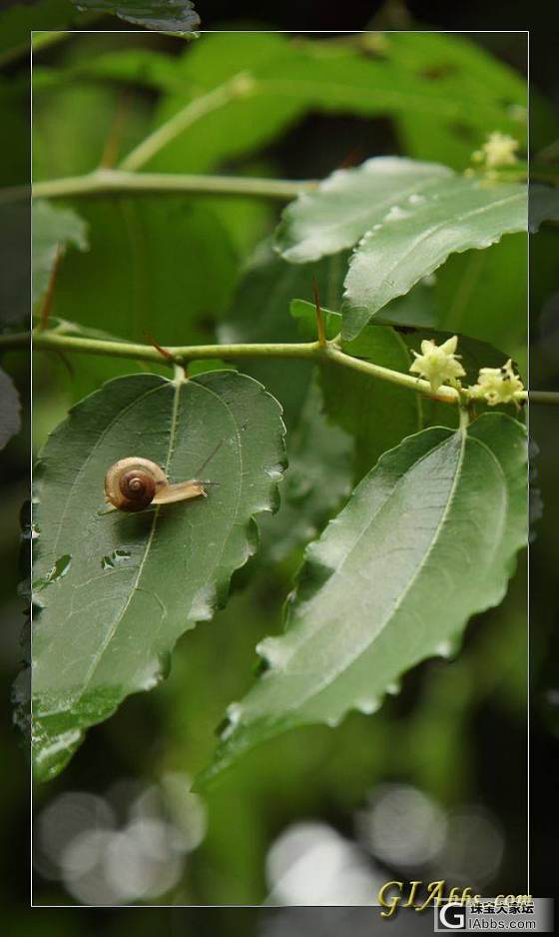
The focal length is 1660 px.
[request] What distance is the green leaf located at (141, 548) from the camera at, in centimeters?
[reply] 21.7 centimeters
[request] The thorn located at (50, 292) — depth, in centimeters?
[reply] 24.8 centimeters
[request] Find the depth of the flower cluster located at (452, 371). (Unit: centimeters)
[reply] 21.7 centimeters
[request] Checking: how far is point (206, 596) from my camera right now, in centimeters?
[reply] 20.7 centimeters
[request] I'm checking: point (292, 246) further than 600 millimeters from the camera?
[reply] no
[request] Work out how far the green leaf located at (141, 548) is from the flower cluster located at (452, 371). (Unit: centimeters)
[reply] 4.7 centimeters
